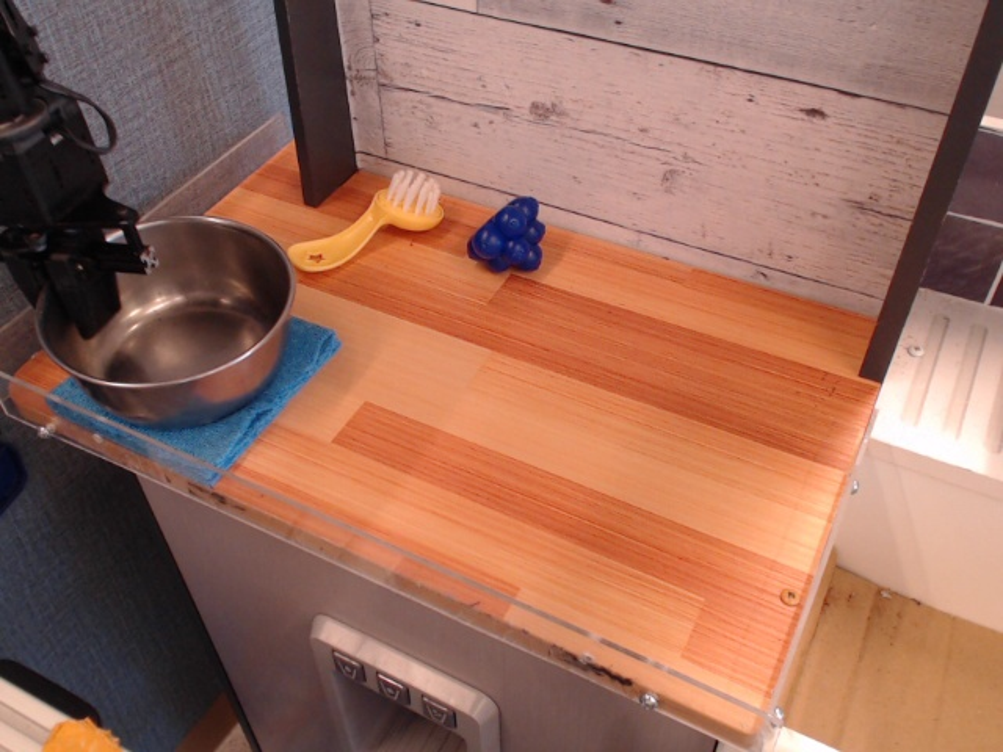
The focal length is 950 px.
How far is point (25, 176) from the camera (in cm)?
41.3
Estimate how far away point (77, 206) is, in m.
0.44
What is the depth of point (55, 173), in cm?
42.7
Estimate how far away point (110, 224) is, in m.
0.42
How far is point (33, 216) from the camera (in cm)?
42.7
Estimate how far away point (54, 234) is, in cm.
46.0
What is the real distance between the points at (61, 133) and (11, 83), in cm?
3.6
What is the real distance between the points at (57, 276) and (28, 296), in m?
0.03
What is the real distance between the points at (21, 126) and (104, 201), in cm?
4.9
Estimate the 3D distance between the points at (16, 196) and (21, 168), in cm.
1.7
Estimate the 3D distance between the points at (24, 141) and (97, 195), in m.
0.04
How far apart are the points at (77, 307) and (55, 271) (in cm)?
2.1
